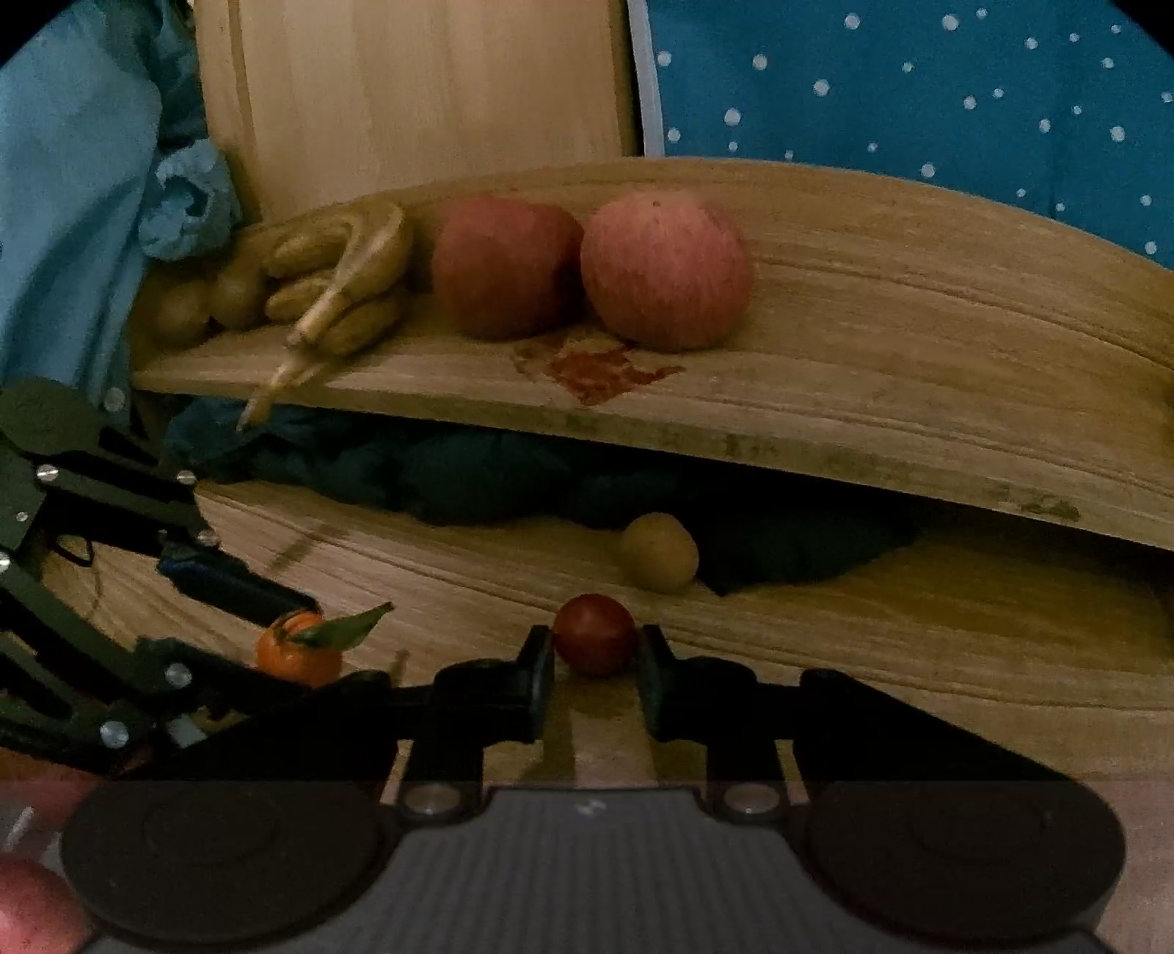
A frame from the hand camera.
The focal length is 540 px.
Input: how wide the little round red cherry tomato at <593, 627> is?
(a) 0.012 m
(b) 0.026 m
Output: (b)
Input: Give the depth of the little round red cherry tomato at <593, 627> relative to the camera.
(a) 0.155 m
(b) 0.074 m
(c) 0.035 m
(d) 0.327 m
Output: (a)
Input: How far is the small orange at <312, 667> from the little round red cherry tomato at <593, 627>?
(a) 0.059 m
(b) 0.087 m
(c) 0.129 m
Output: (b)
